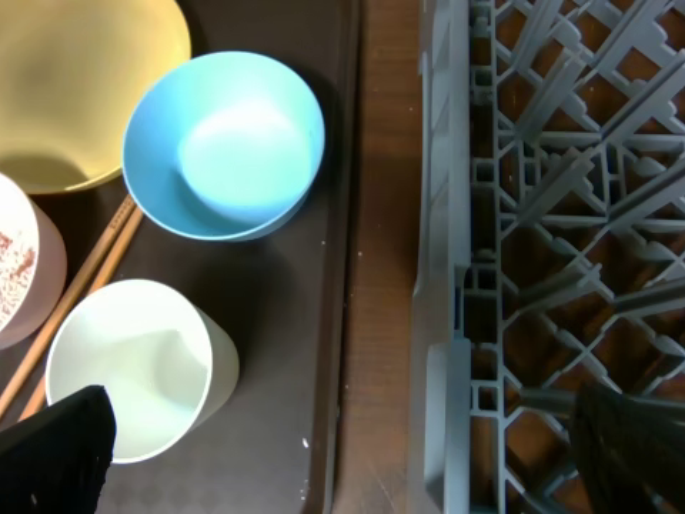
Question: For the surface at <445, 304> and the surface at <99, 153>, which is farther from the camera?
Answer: I'd go with the surface at <99, 153>.

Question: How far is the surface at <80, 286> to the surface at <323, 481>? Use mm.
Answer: 191 millimetres or so.

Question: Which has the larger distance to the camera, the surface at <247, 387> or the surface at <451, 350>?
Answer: The surface at <247, 387>, by depth.

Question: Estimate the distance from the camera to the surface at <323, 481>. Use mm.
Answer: Roughly 259 millimetres from the viewpoint.

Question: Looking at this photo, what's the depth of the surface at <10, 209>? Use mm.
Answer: The camera is 283 millimetres from the surface at <10, 209>.

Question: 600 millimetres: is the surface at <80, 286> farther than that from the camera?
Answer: no

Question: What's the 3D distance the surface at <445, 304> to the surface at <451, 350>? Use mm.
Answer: Somewhere around 19 millimetres.

